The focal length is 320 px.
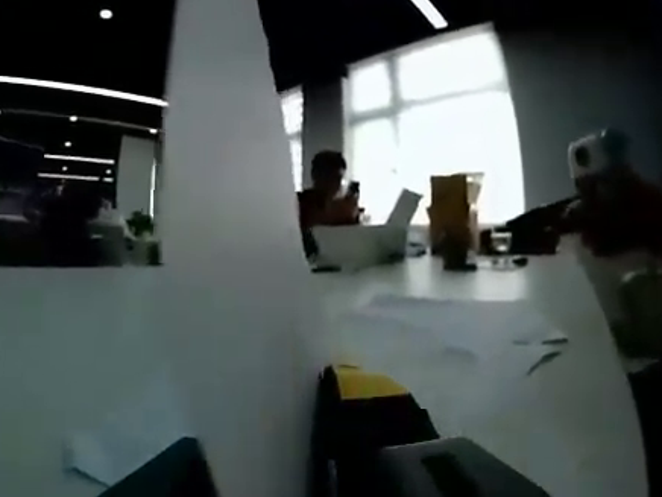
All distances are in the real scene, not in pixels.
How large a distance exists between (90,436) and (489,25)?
10.601 feet

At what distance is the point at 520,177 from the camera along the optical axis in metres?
2.093

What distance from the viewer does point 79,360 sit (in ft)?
0.728

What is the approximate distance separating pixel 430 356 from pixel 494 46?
2.861 meters

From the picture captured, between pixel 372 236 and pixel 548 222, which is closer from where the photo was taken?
pixel 548 222

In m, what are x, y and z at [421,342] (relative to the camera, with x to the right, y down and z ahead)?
(0.105, 0.110, 0.353)

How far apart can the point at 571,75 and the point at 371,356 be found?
2670 mm

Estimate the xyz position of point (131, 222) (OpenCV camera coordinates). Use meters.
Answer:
(-2.328, -0.254, 3.226)

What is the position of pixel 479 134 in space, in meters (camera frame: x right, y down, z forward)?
(1.222, -0.894, 2.299)

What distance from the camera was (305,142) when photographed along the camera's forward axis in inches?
143.29

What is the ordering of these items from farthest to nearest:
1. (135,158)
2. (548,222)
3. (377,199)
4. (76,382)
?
(135,158) → (377,199) → (548,222) → (76,382)

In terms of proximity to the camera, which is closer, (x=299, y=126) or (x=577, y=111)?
(x=577, y=111)

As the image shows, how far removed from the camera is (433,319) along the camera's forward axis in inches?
17.39

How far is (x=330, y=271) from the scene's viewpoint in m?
1.010

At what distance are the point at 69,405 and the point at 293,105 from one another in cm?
415.2

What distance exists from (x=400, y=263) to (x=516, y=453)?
112.4 centimetres

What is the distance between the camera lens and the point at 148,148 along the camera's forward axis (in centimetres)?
513.7

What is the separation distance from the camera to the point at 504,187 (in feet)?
7.175

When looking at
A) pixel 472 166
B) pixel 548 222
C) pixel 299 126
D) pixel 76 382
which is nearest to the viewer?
pixel 76 382

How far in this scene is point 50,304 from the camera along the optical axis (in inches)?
14.19

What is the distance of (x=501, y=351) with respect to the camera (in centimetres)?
29.6

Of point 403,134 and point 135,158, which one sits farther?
point 135,158

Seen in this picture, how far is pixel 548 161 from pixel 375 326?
7.487 ft
